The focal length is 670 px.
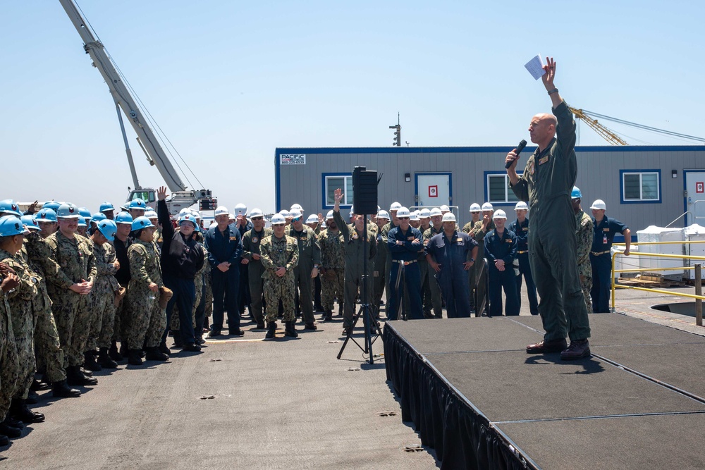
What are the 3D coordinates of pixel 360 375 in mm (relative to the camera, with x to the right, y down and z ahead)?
(94, 1626, 7762)

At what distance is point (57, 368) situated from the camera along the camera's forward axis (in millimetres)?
6664

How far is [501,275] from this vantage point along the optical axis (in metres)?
10.7

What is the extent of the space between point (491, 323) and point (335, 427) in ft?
7.72

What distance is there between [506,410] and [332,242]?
9263mm

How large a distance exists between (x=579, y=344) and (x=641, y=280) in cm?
1399

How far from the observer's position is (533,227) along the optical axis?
5570mm

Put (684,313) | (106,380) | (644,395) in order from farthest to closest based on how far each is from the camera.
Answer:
(684,313) > (106,380) > (644,395)

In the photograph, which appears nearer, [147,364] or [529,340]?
[529,340]

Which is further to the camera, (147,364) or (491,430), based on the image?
(147,364)

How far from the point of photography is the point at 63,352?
708 cm

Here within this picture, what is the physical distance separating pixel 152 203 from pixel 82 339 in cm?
1735

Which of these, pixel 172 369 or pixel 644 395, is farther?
pixel 172 369

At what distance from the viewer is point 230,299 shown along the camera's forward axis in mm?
11195

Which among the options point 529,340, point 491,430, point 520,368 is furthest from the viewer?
point 529,340

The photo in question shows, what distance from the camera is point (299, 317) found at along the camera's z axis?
13.1 metres

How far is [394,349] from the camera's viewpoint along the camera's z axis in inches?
272

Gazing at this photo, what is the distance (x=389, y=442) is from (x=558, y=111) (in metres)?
2.91

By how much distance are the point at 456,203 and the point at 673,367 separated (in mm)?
17684

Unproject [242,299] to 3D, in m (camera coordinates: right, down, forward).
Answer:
(-2.14, 1.27, 13.12)

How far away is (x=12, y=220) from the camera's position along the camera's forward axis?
569 centimetres

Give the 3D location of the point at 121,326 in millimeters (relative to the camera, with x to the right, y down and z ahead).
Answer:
(-3051, 1211, 8891)

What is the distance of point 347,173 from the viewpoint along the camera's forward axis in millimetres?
21891
